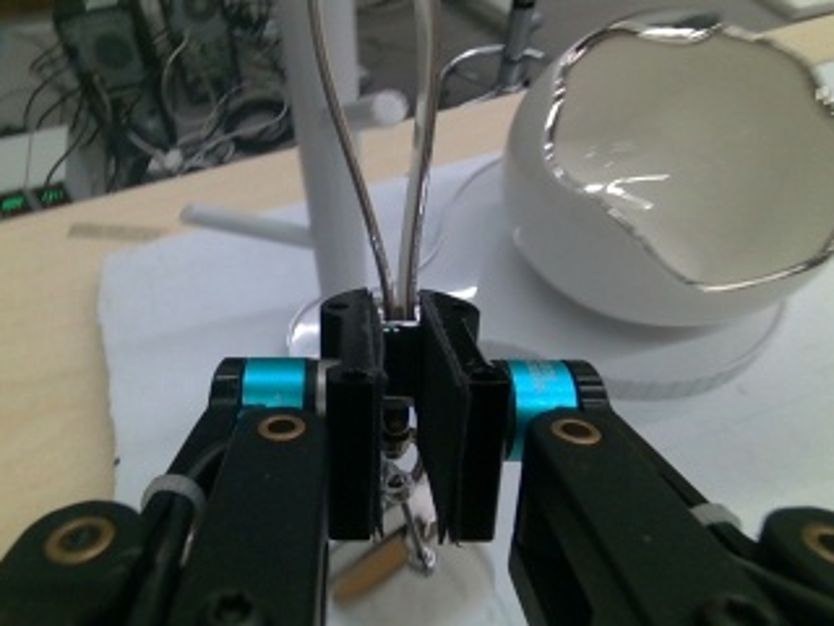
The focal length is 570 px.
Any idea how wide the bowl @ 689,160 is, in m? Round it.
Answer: 0.12 metres
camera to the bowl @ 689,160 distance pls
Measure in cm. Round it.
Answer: Around 27 centimetres.
